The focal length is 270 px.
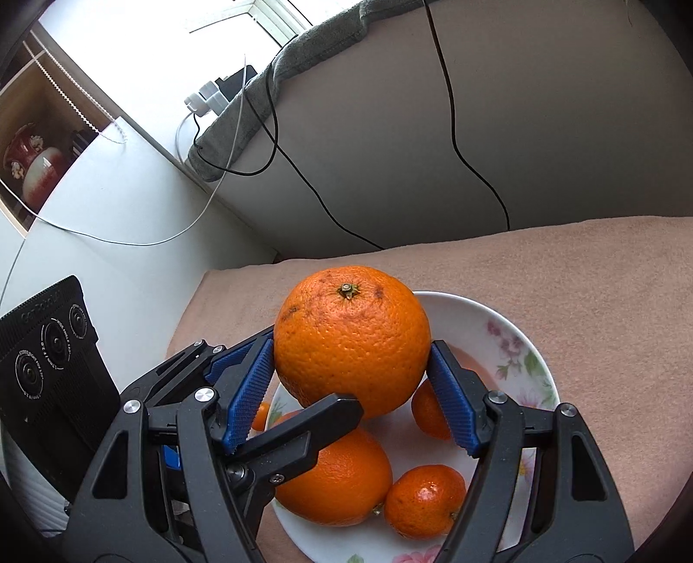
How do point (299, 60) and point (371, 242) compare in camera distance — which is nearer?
point (299, 60)

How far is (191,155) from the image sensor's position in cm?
40.6

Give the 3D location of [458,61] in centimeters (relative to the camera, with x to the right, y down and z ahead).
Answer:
(10.3, -19.8, 17.5)

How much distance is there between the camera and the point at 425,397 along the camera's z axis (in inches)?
4.39

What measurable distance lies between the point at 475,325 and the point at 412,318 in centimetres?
4.7

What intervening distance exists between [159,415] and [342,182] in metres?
0.352

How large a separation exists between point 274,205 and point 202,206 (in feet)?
0.598

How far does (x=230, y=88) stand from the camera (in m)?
0.327

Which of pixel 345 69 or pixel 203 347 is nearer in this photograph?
pixel 203 347

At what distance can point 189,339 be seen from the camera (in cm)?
39.5

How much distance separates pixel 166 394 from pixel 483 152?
0.350 meters

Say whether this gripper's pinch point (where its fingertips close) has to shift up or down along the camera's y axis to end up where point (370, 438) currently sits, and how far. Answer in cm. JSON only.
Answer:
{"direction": "down", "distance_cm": 4.7}

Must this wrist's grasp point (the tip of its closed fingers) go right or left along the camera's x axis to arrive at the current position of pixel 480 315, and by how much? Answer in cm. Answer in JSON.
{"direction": "right", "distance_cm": 6.6}

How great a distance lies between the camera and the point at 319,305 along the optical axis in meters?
0.103

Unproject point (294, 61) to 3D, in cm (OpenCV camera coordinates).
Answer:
(-5.9, -23.3, 22.0)

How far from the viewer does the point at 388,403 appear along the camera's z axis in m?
0.096

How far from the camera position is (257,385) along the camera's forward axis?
9.1cm

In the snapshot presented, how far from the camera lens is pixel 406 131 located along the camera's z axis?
264 millimetres

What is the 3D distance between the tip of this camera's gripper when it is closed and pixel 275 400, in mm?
89

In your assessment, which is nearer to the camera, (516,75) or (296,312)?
(296,312)

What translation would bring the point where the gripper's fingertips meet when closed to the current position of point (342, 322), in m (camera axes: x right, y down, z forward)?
(-0.003, -0.019, -0.032)

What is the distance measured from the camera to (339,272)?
0.117 metres

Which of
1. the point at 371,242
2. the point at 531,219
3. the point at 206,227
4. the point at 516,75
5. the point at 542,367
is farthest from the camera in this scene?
the point at 206,227

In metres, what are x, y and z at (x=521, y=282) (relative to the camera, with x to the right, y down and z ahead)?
(0.112, 0.006, 0.146)

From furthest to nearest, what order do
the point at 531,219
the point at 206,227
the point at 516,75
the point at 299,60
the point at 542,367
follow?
1. the point at 206,227
2. the point at 531,219
3. the point at 299,60
4. the point at 516,75
5. the point at 542,367

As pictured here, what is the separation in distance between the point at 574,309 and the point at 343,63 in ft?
0.960

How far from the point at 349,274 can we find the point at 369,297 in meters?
0.016
